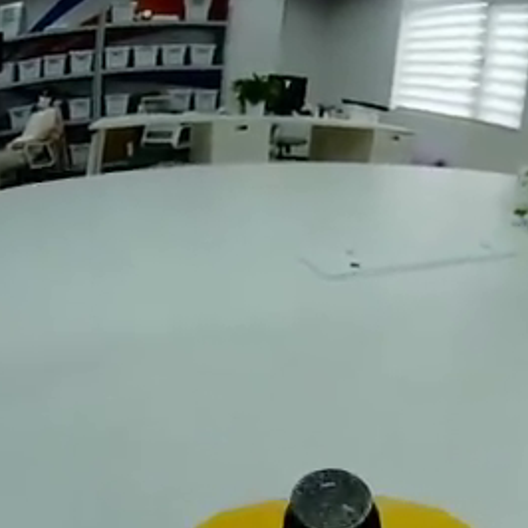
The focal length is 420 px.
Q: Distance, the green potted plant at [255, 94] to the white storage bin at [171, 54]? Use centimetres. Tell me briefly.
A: That's roughly 212.3cm.
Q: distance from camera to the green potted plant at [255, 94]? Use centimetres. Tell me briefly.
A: Maybe 293.5cm.
